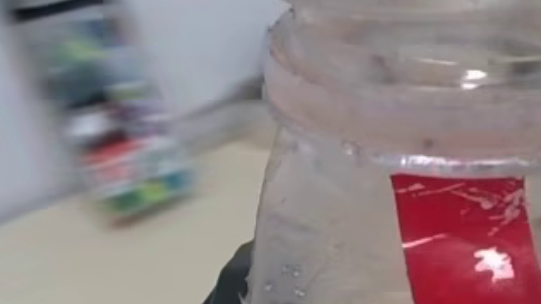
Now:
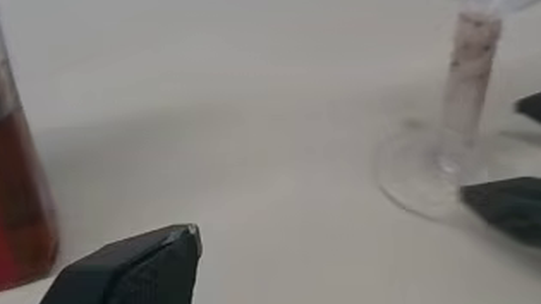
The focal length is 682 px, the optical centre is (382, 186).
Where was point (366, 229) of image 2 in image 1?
out of view
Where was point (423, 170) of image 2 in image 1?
out of view
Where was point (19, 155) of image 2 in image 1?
out of view
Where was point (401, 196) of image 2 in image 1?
out of view
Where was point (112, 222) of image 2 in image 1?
out of view
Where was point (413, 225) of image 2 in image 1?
out of view
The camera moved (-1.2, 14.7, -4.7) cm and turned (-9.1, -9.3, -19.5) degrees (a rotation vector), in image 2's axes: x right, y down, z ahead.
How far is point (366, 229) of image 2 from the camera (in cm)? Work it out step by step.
In image 1: out of view, so can't triangulate
Estimated depth ≈ 26.7 cm
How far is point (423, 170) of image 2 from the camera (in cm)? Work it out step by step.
In image 1: out of view, so can't triangulate
Estimated depth ≈ 29.9 cm
